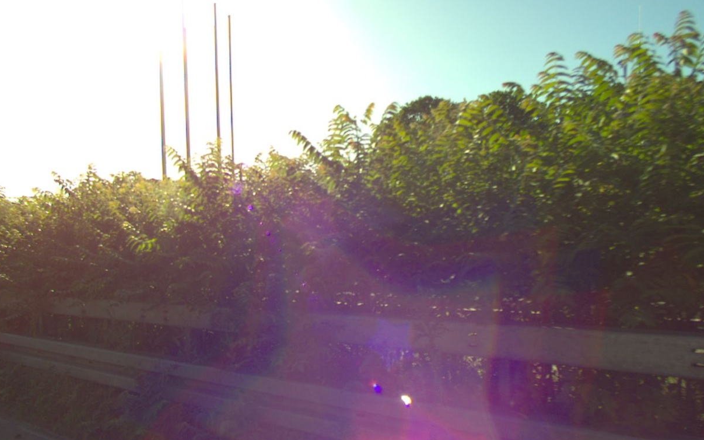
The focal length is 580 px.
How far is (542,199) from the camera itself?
123 inches

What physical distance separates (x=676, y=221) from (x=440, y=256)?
1.19m

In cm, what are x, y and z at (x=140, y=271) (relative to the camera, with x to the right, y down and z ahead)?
(-189, 44, 499)

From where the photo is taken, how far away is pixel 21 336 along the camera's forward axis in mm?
7398

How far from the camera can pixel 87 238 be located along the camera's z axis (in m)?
6.16

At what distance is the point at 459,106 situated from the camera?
13.5 feet

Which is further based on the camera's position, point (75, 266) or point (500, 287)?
point (75, 266)

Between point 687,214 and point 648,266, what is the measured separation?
30 centimetres

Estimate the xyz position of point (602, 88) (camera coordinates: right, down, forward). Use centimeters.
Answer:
(168, -86, 425)

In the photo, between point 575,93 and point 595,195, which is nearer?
point 595,195

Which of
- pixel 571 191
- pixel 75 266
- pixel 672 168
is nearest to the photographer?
pixel 672 168

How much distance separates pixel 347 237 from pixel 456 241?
0.67m

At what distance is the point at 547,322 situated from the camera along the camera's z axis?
3.23 m

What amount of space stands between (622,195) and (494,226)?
0.60 m

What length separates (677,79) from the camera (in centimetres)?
343

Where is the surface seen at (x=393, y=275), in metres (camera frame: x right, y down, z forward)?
(0.25, 0.33, 3.63)

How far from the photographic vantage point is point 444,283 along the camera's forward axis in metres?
3.38

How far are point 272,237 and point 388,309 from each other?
133cm

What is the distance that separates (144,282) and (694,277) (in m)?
4.40

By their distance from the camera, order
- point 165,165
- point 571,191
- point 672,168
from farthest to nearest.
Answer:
point 165,165 > point 571,191 > point 672,168

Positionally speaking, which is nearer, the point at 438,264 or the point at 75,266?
the point at 438,264

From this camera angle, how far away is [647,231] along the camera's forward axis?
9.68 feet

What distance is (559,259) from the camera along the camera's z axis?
9.96ft
